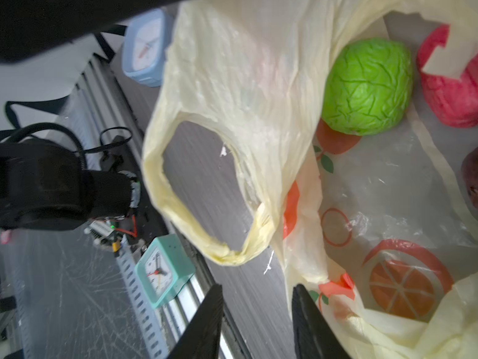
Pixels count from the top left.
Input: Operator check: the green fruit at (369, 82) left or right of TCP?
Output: Right
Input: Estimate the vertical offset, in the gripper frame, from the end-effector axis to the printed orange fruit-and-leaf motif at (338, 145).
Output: Up by 0.021 metres
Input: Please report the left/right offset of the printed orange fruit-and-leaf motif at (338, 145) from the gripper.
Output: Right by 0.071 metres
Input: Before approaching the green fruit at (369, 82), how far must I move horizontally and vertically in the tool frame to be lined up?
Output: Right by 0.070 metres; up by 0.077 metres
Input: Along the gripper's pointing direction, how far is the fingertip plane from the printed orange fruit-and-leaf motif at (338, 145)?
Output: Approx. 0.130 metres
